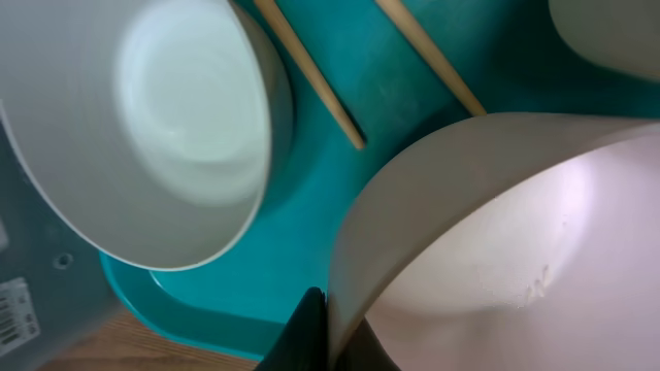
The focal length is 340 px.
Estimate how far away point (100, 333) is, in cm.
25.1
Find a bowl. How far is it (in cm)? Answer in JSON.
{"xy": [145, 94], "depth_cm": 16.3}
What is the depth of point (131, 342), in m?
0.243
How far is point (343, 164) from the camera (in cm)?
15.0
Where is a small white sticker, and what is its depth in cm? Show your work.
Pixel: (19, 324)
Endpoints: (20, 277), (20, 345)
Size in pixels = 345 − 277 = 68 px
Physical size ≈ 3.2 cm
Depth = focal length × physical size ÷ size in pixels = 340 × 3.2 ÷ 68 = 16.0 cm
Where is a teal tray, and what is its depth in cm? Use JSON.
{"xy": [219, 305], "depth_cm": 20.0}
